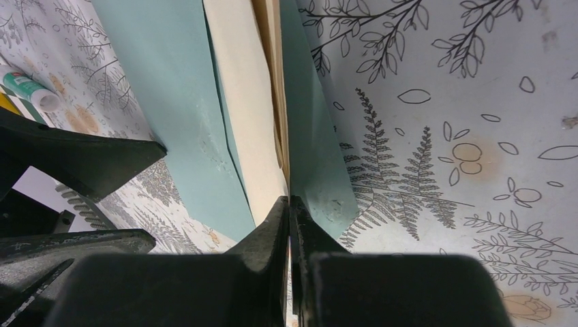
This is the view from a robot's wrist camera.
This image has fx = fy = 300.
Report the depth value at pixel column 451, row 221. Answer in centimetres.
12.3 centimetres

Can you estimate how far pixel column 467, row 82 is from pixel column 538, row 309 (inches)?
4.3 inches

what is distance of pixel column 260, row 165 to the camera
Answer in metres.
0.165 metres

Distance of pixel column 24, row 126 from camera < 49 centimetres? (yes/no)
Yes

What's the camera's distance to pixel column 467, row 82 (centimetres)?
8.9 centimetres

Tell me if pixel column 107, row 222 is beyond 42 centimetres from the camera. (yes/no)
Yes

